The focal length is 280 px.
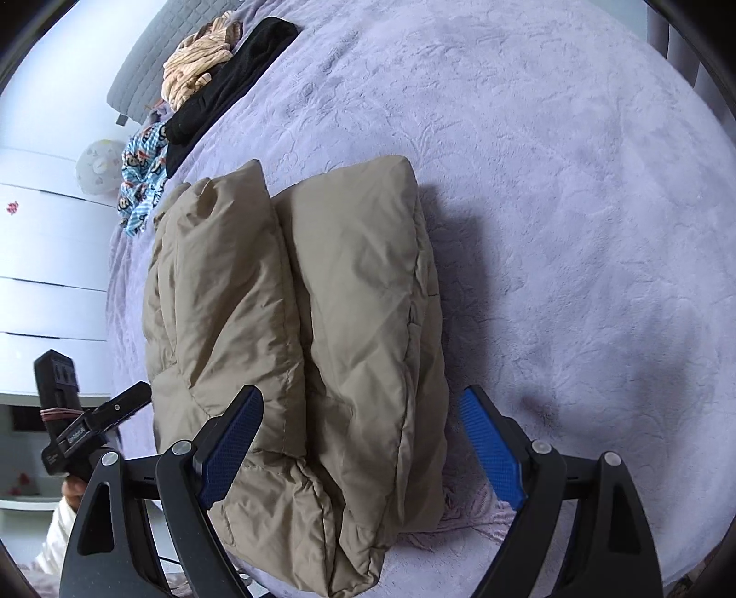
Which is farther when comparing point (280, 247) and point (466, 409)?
point (280, 247)

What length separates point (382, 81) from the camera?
0.726 feet

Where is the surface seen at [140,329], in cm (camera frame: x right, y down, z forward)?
(-57.6, 3.4, 59.1)

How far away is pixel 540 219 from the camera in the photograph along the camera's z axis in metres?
0.140

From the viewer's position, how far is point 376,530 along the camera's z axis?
0.344ft

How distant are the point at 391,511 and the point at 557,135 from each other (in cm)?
25.2

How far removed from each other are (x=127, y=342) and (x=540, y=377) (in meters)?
1.027

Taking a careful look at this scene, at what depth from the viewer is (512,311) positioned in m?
0.152

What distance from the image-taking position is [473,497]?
0.147 m

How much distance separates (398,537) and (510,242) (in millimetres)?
217

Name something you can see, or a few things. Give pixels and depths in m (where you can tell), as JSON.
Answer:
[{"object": "jacket", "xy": [321, 331], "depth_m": 0.132}, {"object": "black garment", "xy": [229, 77]}, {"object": "blue patterned garment", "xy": [140, 169], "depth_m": 0.679}, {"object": "peach striped garment", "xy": [198, 64]}]

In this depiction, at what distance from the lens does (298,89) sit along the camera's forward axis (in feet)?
0.948

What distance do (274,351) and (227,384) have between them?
0.115 ft

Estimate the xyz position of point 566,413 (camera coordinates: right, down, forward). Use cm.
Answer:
(12.1, 5.7, 12.6)

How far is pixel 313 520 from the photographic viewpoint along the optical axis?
4.77 inches

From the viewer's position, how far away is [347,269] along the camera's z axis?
0.124 m

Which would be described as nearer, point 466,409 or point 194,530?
point 194,530

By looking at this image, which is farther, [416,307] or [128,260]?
[128,260]
